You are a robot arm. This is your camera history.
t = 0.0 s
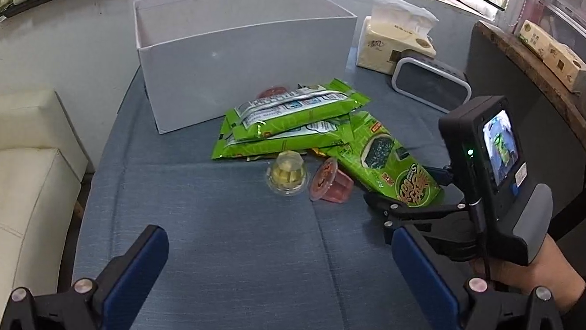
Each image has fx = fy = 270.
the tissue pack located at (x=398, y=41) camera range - 0.41 metres
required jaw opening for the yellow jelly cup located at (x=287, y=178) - 0.04 metres
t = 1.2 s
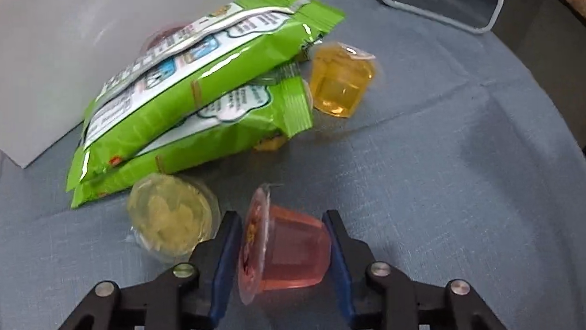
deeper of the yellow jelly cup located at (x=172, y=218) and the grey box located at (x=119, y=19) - the grey box
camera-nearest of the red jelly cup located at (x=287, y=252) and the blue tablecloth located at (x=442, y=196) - the red jelly cup
